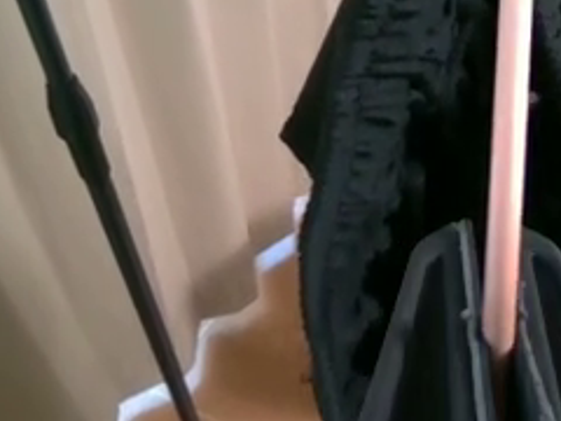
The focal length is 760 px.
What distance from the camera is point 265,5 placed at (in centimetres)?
121.7

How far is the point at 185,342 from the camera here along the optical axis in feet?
4.812

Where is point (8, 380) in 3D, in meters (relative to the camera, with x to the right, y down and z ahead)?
(-0.366, 0.236, 1.114)

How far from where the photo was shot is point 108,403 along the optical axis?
1328 millimetres

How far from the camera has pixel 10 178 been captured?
3.191 ft

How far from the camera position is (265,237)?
1515 millimetres

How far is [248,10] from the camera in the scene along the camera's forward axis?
1193 mm

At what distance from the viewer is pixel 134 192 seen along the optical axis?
45.53 inches

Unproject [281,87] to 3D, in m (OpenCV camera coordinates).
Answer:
(0.009, -0.207, 1.341)

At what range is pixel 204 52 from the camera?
113.8 cm

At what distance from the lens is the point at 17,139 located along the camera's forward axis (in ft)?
3.132
